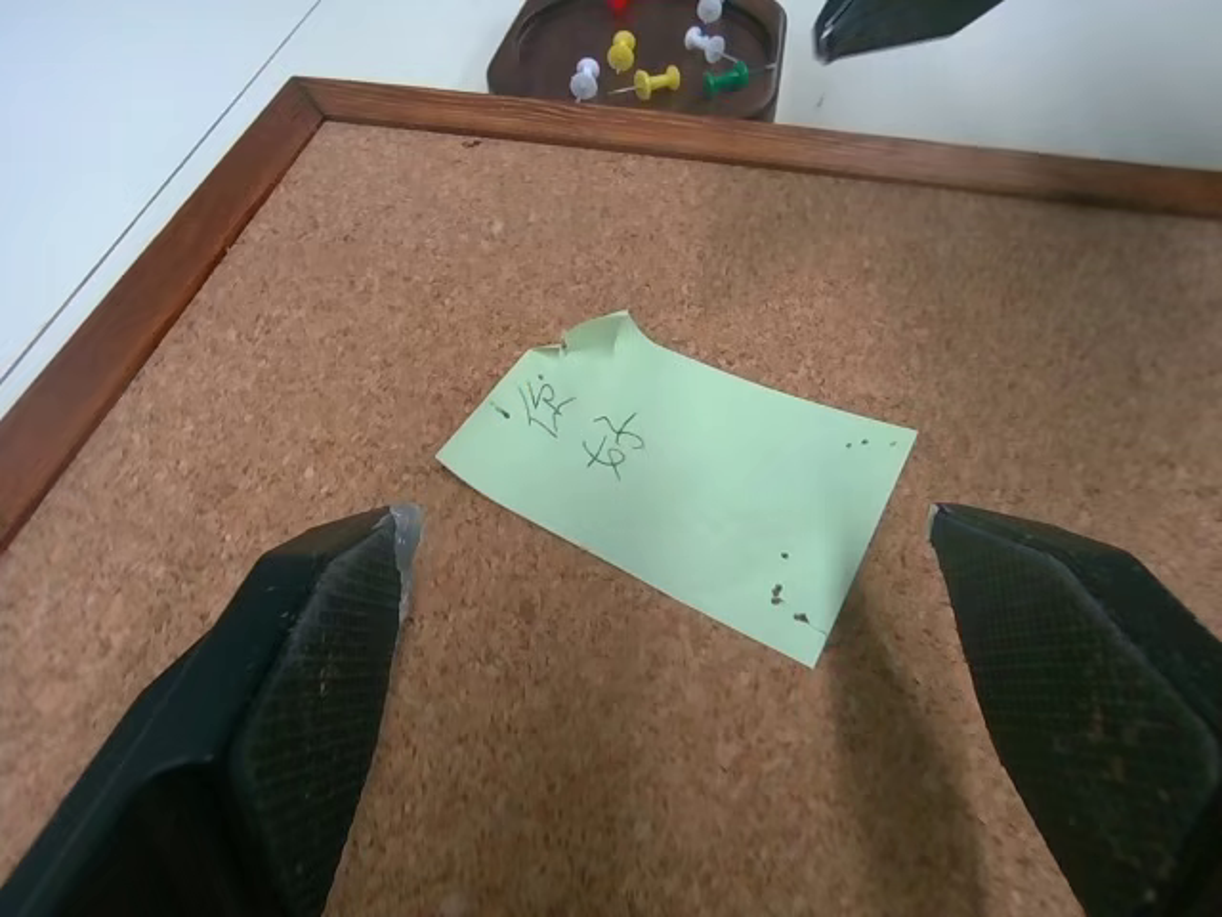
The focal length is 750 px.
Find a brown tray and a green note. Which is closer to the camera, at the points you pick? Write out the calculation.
Brown tray: pixel (554, 33), depth ≈ 24.3 cm
Green note: pixel (722, 488), depth ≈ 13.7 cm
Compare the depths: 13.7 < 24.3
Answer: green note
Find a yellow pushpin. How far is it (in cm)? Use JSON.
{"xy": [621, 56], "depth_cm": 22.4}
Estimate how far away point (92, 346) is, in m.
0.16
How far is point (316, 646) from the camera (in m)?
0.07
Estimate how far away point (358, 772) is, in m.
0.08
